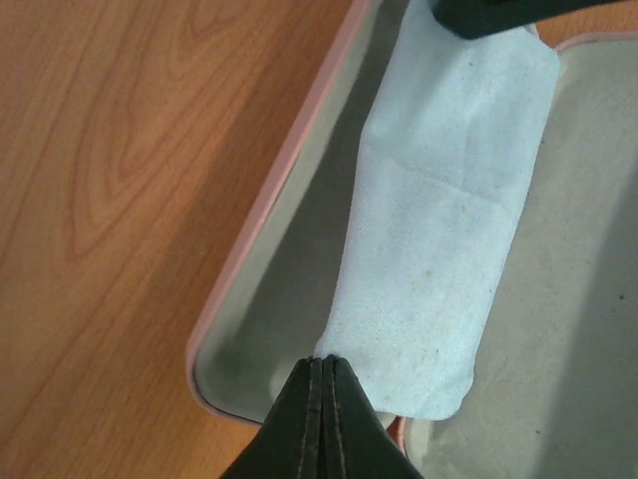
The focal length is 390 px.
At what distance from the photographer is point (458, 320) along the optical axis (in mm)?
117

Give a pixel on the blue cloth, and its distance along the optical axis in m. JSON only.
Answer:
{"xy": [449, 220], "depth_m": 0.117}

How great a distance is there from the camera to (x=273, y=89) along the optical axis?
0.16 metres

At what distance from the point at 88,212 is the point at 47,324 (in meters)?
0.04

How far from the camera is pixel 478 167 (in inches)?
4.79

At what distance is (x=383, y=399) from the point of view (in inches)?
4.31

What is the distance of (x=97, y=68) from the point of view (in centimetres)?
15.8

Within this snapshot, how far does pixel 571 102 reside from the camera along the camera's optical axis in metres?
0.14

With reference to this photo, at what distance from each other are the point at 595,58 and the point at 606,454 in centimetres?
12.8

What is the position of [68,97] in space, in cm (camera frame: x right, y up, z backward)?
(-10.1, 5.8, -15.7)

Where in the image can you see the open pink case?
[261, 225]

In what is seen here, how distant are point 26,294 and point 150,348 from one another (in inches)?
2.07

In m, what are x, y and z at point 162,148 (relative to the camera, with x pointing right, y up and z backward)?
(-0.060, 0.036, -0.153)

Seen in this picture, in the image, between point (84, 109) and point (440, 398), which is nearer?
point (440, 398)

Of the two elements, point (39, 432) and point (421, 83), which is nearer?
point (421, 83)

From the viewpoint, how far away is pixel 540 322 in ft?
0.41

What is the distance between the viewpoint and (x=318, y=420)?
2.72 inches

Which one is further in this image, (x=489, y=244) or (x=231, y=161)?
(x=231, y=161)

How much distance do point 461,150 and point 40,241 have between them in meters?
0.16
